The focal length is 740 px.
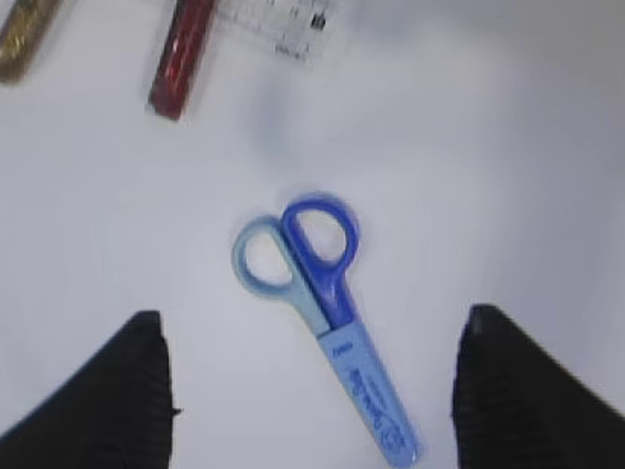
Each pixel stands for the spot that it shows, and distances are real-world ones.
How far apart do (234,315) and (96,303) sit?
0.060 m

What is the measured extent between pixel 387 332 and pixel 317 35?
0.126 meters

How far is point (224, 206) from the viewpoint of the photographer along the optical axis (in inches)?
12.25

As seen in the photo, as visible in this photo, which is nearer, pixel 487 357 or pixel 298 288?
pixel 487 357

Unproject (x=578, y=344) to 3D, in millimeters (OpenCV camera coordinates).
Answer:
(109, 45, 311)

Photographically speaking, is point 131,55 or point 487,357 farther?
point 131,55

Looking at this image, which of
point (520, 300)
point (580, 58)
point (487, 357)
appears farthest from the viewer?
point (520, 300)

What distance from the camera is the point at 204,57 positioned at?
0.978ft

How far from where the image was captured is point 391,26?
0.949 feet

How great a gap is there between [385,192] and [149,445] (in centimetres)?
21.0

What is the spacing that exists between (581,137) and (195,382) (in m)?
0.191

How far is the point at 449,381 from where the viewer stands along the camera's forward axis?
0.320 m

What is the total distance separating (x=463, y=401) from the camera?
0.117m

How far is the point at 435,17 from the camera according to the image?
0.942 ft

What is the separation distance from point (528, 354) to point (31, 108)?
10.38 inches

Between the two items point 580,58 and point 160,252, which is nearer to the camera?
point 580,58

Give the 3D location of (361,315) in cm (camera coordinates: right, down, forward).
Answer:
(2.0, 3.4, 31.7)

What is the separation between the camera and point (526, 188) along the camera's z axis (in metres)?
0.299

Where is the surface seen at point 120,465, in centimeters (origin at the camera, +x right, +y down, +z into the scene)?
(-2.3, 2.8, 9.4)

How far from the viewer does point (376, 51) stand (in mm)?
292

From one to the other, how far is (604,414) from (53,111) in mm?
272

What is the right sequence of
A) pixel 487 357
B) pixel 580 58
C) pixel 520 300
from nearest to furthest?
pixel 487 357 → pixel 580 58 → pixel 520 300

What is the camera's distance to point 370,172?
30.3 centimetres
